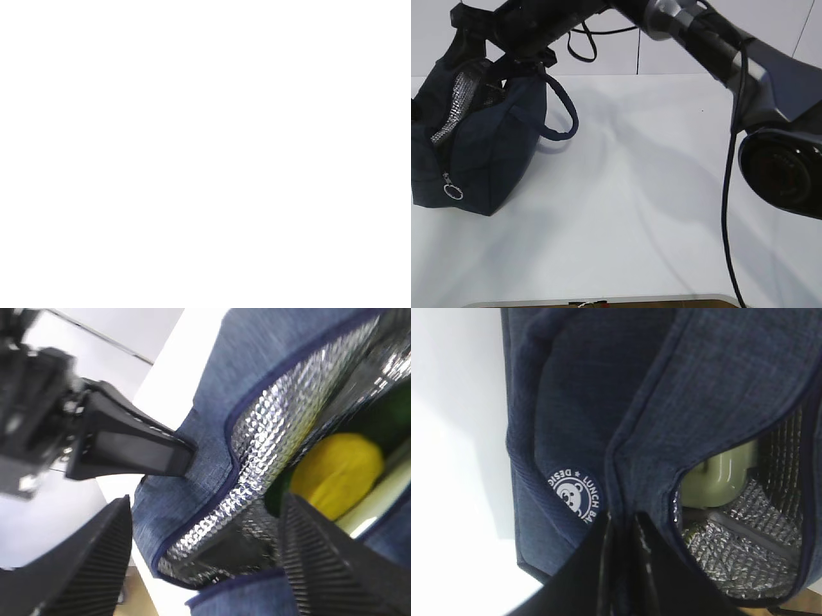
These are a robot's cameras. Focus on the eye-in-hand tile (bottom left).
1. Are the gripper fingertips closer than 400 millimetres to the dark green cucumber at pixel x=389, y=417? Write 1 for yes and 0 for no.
1
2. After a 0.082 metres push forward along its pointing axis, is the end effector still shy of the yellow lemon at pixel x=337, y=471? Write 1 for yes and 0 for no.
0
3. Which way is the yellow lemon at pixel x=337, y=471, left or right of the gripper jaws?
Right.
